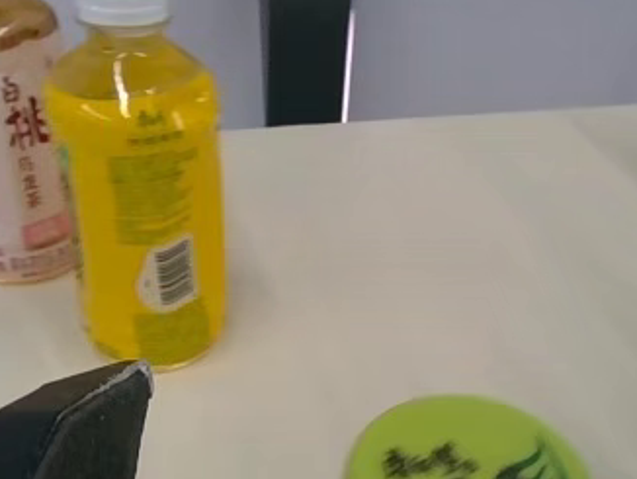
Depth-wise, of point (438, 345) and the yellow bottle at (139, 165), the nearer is the yellow bottle at (139, 165).
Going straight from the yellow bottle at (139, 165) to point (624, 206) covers 31.1cm.
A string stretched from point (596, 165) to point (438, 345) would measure 22.5cm.
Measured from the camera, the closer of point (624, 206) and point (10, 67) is point (10, 67).
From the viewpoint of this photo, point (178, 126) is 26.7cm away.
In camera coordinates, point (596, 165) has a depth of 50.3cm.
